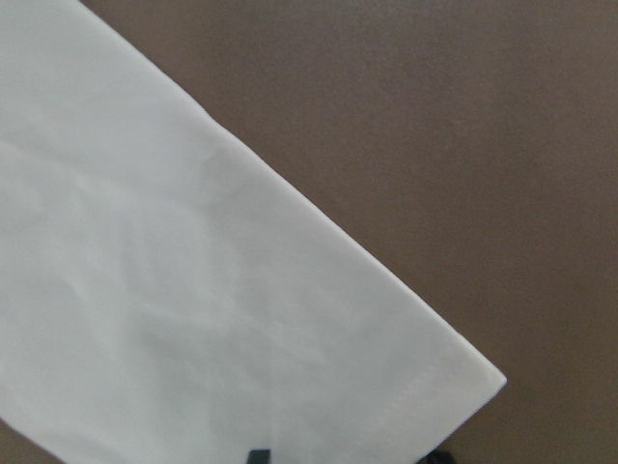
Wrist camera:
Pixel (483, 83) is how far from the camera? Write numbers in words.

Fifteen centimetres.

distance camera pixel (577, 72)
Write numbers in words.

Fifteen centimetres.

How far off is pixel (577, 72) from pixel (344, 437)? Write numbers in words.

Fourteen centimetres.

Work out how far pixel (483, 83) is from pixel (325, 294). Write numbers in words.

Nine centimetres.

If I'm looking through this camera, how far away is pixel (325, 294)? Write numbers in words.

Fifteen centimetres.

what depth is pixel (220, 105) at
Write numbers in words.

Fifteen centimetres.

